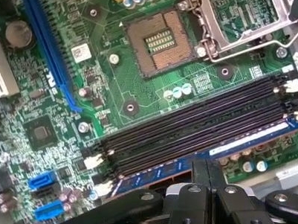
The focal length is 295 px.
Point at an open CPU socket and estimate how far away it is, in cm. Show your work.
Pixel: (163, 41)
Edge pixels: (149, 17), (170, 68)
Size in pixels = √((170 - 149)² + (68 - 17)²) = 55 px
Real size ≈ 4.0 cm
Distance = focal length × real size / size in pixels = 295 × 4.0 / 55 = 21.5 cm
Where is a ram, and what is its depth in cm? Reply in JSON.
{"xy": [263, 138], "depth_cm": 18.5}
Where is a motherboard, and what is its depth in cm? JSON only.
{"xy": [134, 98], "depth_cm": 22.0}
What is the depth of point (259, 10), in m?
0.214
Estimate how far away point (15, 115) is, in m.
0.224
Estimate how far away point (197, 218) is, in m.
0.091
